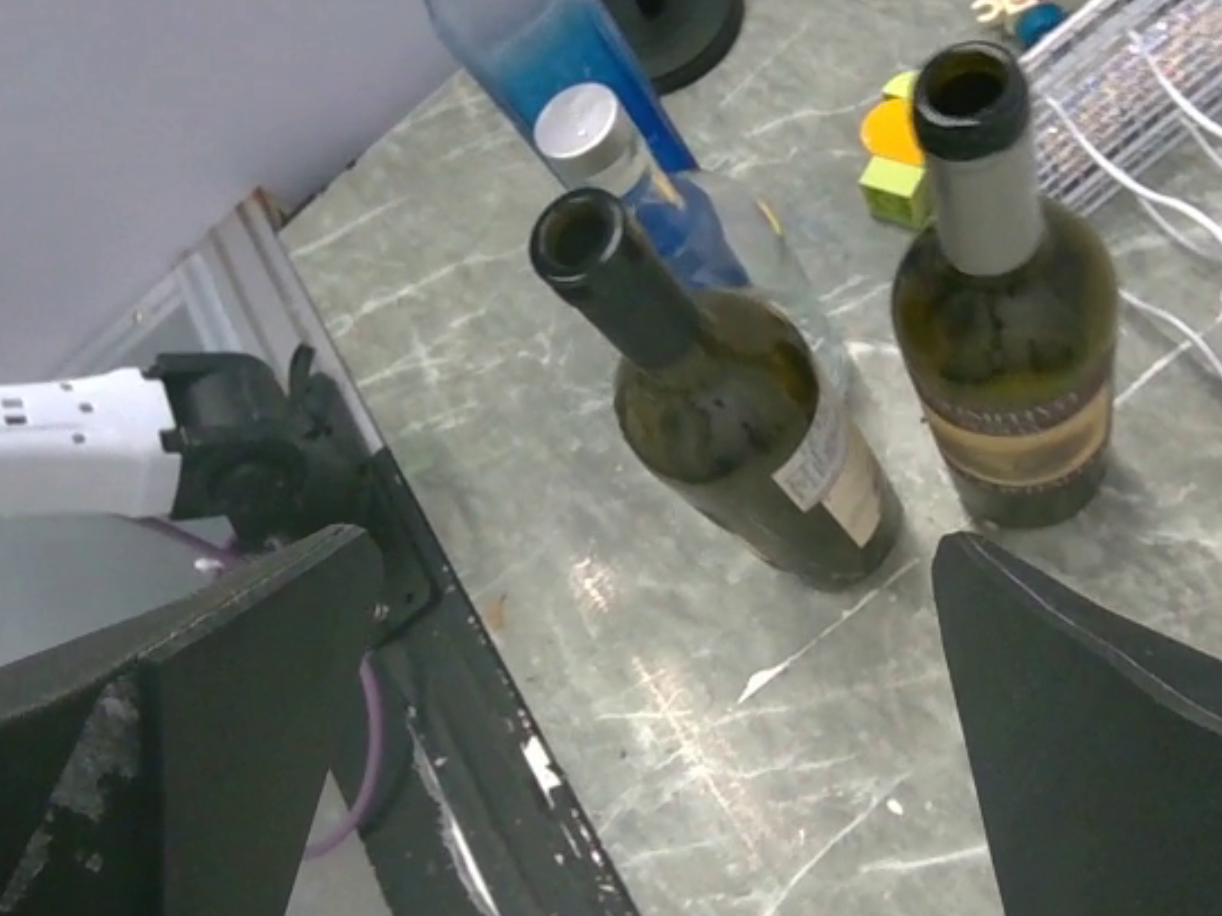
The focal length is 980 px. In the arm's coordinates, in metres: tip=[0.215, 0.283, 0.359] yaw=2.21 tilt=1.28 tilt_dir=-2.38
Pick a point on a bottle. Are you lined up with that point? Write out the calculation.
Bottle: pixel (737, 430)
Spot straight below the gripper: (954, 733)
Offset right in the image ≈ -0.038 m
Offset up in the image ≈ 0.083 m
Image right, in the arm's axes = (cos(yaw), sin(yaw)) = (cos(2.21), sin(2.21)) = (-0.597, 0.803)
Image up, in the arm's axes = (-sin(yaw), cos(yaw)) = (-0.803, -0.597)
Move = offset right × image right + offset up × image up = -0.038 × (-0.597, 0.803) + 0.083 × (-0.803, -0.597) = (-0.044, -0.080) m
Goal = tip + move = (0.215, 0.283) + (-0.044, -0.080) = (0.171, 0.203) m
Distance to move = √((-0.044)² + (-0.080)²) = 0.091 m
Lined up (within 0.02 m)? 0.091 ≥ 0.02, so no
